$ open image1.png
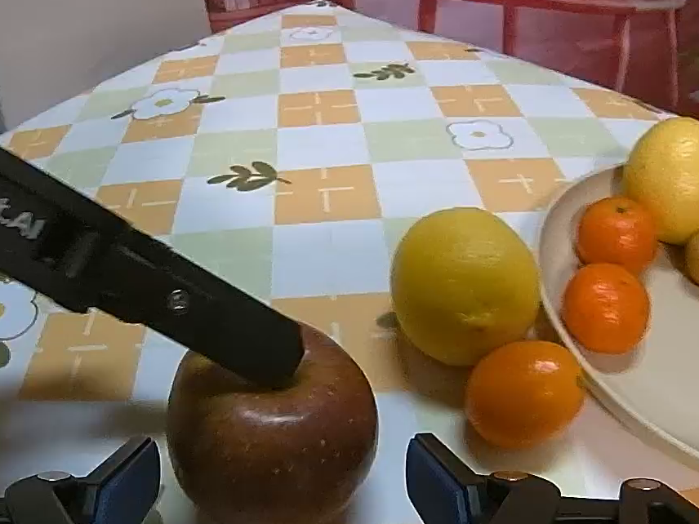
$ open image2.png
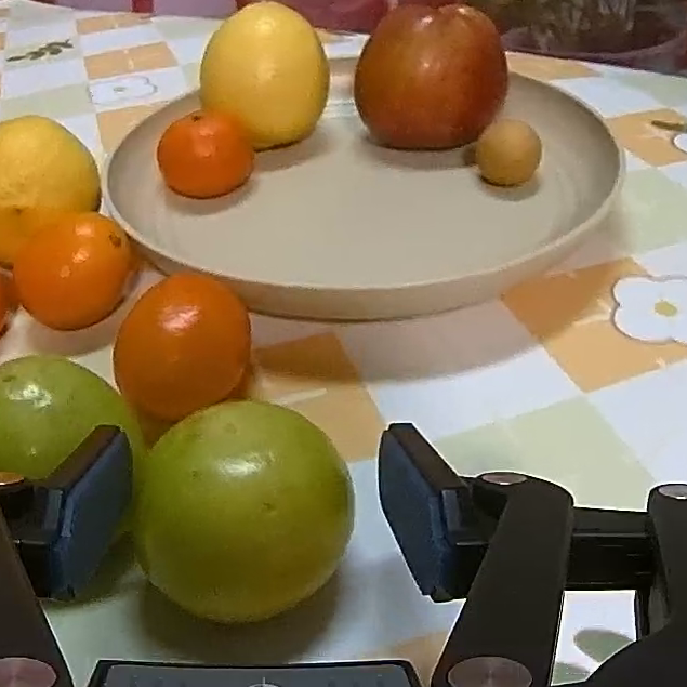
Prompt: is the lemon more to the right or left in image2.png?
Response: left

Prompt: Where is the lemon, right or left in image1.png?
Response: right

